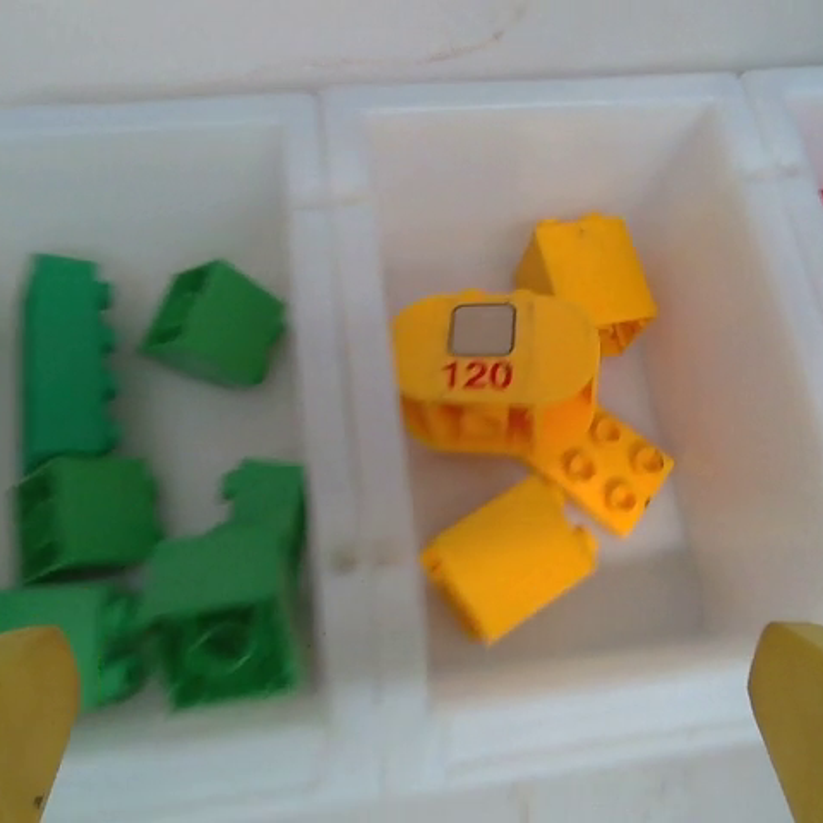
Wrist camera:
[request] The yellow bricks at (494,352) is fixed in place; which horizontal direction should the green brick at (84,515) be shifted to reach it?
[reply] Right
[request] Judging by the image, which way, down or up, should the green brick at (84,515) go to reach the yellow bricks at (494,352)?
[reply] Up
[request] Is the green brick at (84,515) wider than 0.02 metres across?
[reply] Yes
